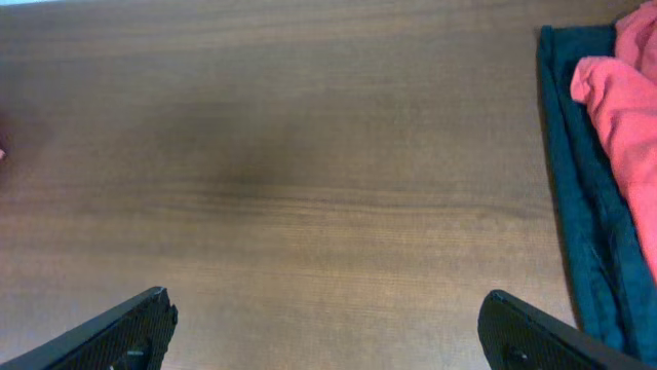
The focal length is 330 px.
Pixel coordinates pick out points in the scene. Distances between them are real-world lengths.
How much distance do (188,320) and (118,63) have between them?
43.6 cm

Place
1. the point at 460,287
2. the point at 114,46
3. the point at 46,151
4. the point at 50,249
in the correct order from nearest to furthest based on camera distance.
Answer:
the point at 460,287 → the point at 50,249 → the point at 46,151 → the point at 114,46

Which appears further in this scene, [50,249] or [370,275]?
[50,249]

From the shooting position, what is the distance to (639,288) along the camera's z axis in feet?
0.93

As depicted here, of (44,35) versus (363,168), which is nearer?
(363,168)

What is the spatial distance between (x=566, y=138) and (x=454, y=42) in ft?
0.63

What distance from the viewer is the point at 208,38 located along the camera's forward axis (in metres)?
0.53

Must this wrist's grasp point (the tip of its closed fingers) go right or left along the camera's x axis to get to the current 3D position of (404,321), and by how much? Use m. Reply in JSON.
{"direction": "right", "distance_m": 0.078}

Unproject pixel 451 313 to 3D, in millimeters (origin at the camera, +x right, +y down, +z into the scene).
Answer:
(122, 126, 322)

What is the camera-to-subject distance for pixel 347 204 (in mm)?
384

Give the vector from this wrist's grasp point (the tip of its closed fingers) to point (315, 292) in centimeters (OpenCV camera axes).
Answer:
(-1.0, 7.8, 25.4)

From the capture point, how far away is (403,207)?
37.2cm

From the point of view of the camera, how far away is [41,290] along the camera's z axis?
39.4 centimetres

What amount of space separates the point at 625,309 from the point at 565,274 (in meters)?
0.05

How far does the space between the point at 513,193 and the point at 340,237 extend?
195 millimetres

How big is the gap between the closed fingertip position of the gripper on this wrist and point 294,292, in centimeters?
27.1

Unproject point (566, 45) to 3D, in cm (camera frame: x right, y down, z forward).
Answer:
(30.3, -17.4, 41.5)

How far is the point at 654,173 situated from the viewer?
314 millimetres

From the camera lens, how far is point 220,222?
0.40 meters

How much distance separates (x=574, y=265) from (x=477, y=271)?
8.8cm

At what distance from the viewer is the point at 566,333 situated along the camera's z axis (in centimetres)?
6.7

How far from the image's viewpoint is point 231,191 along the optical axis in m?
0.41

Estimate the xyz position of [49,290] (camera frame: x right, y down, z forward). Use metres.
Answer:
(-0.328, 0.126, 0.392)

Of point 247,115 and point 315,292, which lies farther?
point 247,115

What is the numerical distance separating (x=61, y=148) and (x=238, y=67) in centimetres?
28.6

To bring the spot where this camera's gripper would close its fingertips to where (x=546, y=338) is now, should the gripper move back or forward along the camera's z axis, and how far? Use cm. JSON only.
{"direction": "back", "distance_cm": 2.7}

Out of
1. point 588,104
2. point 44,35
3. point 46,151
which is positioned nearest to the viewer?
point 588,104
